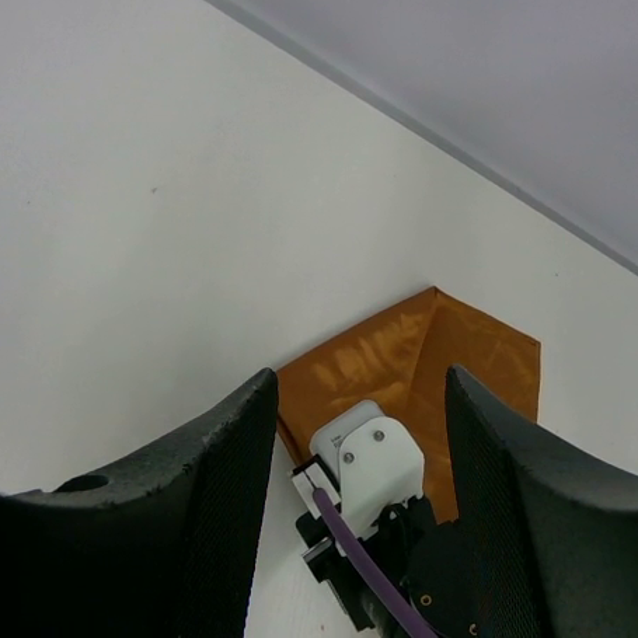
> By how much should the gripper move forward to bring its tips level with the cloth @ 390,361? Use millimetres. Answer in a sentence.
Along the tool axis, the cloth @ 390,361 sits beyond the tool tip by 202 millimetres.
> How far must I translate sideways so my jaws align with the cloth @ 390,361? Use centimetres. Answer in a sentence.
The lateral move that lines the hand up with the cloth @ 390,361 is 2.8 centimetres right.
